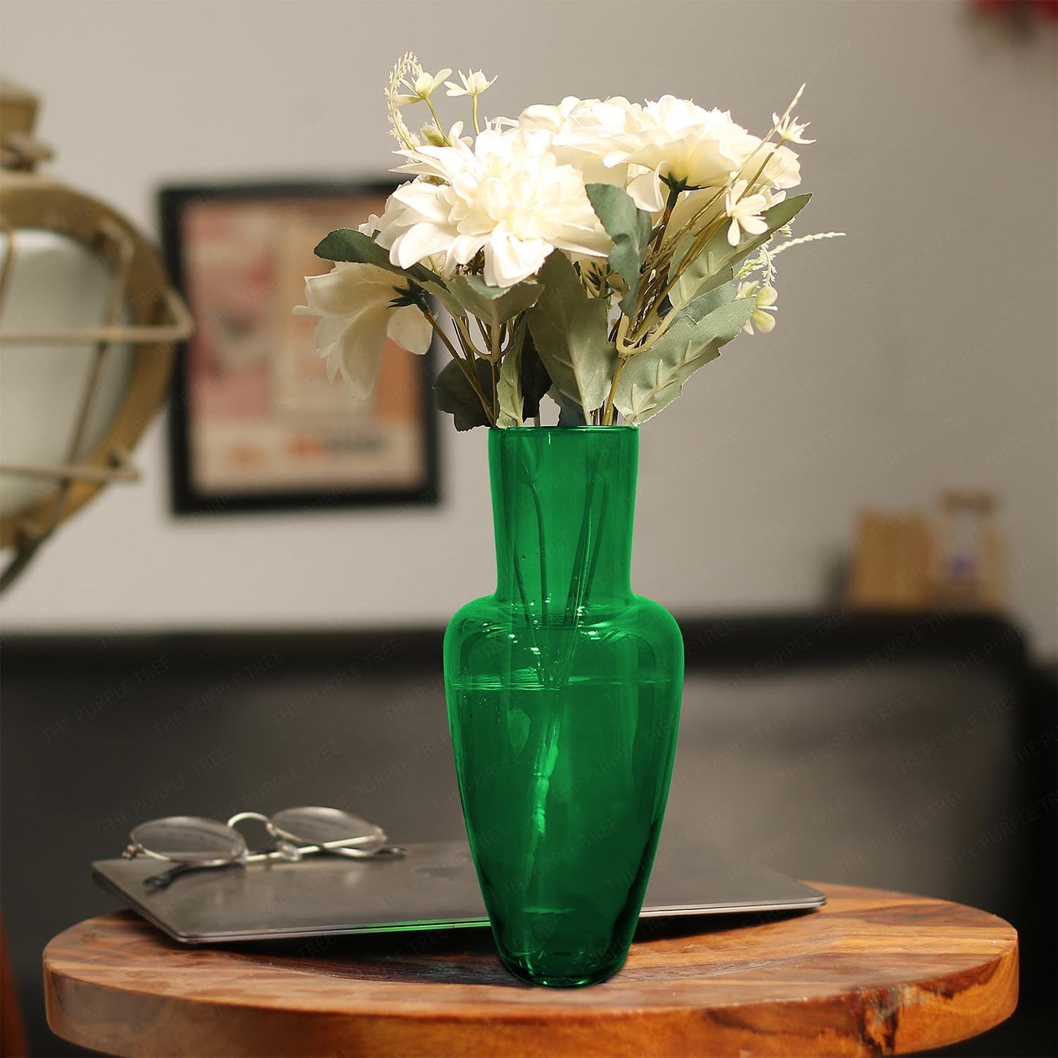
Operator: What depth does the camera see the black picture frame at <180, 389> at? (in cm) Use a full sentence.
Robot: In this image, the depth of the black picture frame at <180, 389> is roughly 236.5 centimeters.
Operator: In the real world, how wide is the black picture frame at <180, 389>? (in cm) Use a full sentence.
Robot: The black picture frame at <180, 389> measures 37.7 centimeters across.
Operator: Give the true size of the artificial flower arrangement at <608, 347> along its longest axis. (in cm) Use a full sentence.
Robot: In the real world, the longest dimension of the artificial flower arrangement at <608, 347> is about 38.5 centimeters.
Operator: Can you tell me whether the silver laptop at <409, 892> or the green glass vase at <563, 706> is closer to the camera? Use a full sentence.
Robot: Between the silver laptop at <409, 892> and the green glass vase at <563, 706>, the one closer to the camera is the green glass vase.
Operator: Planning a pinch grasp: is the green glass vase at <563, 706> narrower than the 20 centimeters finger gap?
Robot: Yep
